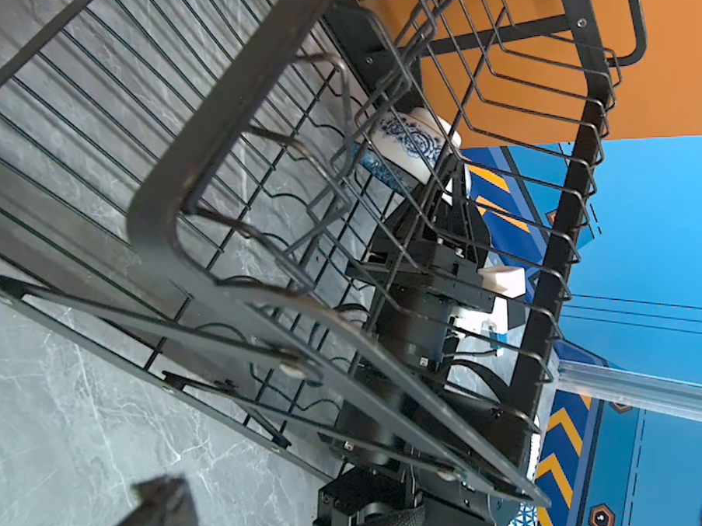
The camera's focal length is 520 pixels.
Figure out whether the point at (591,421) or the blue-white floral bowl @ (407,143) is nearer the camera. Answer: the blue-white floral bowl @ (407,143)
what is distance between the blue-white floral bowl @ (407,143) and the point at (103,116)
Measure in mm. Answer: approximately 196 millimetres
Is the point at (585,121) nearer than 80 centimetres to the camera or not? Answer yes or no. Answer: yes
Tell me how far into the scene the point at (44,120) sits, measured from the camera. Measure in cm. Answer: approximately 33.1 centimetres
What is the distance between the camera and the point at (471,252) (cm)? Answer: approximately 37.9 centimetres
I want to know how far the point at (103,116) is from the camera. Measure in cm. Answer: approximately 35.2 centimetres
